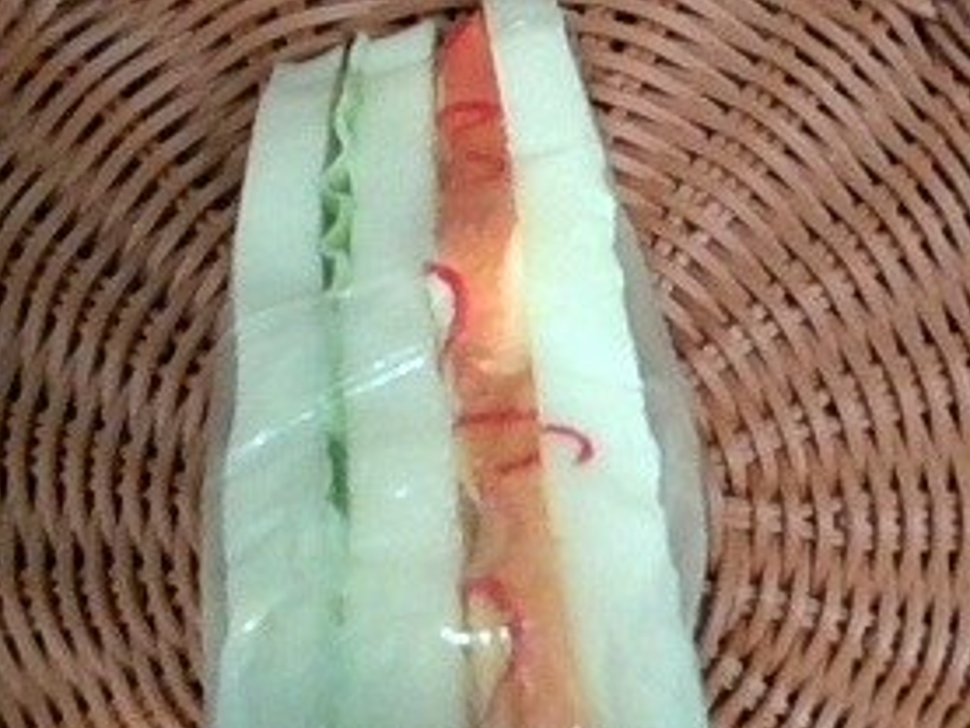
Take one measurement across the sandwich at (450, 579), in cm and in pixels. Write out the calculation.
Actual span ≈ 5.5 cm
Opposite edges: (204, 579), (698, 579)
Span in the image = 698 − 204 = 494 px
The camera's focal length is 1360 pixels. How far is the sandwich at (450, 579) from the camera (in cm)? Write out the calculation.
Depth = focal length × actual span ÷ span in the image = 1360 × 5.5 ÷ 494 = 15.1 cm
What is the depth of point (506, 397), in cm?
15.5
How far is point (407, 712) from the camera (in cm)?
13.1
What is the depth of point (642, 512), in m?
0.148
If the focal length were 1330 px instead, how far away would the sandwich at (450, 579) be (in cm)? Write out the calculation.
Depth = focal length × actual span ÷ span in the image = 1330 × 5.5 ÷ 494 = 14.8 cm
